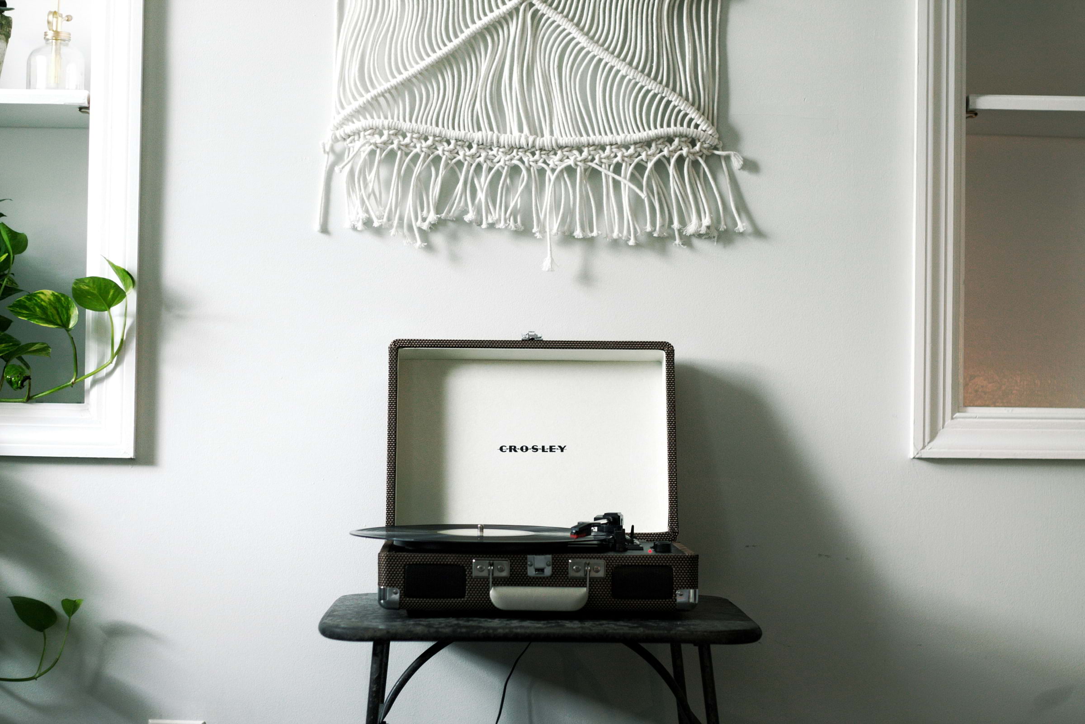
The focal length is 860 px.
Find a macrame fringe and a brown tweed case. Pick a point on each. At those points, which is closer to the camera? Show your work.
Macrame fringe: pixel (540, 187), depth ≈ 120.3 cm
Brown tweed case: pixel (612, 568), depth ≈ 94.7 cm
Compare the depths: 94.7 < 120.3
Closer: brown tweed case
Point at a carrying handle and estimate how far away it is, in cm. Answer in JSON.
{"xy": [538, 596], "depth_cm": 93.4}
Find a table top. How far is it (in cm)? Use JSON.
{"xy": [537, 626], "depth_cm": 90.9}
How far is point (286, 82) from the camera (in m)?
1.202
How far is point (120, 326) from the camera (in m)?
1.170
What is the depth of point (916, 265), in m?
1.197
